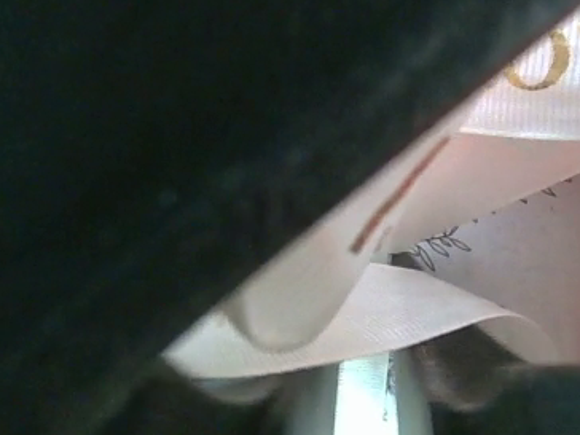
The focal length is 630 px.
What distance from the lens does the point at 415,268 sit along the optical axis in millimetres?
136

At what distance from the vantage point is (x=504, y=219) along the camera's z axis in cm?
13.9

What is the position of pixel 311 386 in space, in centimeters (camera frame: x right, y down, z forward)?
(0.3, 2.1, 7.8)

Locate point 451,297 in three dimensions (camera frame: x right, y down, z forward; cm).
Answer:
(2.9, 1.4, 11.1)

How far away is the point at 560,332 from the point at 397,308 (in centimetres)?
5.3

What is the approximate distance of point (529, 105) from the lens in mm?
82

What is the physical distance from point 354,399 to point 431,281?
53 millimetres

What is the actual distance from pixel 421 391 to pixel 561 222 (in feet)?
0.266

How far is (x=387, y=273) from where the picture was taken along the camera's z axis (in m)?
0.125

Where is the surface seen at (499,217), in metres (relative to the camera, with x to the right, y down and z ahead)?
(0.048, 0.000, 0.140)

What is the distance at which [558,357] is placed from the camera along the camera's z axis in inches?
5.35

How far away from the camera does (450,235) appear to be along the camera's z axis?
0.475ft

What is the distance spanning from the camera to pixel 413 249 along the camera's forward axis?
0.147m

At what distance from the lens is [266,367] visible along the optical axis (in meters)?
0.084

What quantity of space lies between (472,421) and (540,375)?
0.037ft

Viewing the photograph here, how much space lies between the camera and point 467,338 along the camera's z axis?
90mm
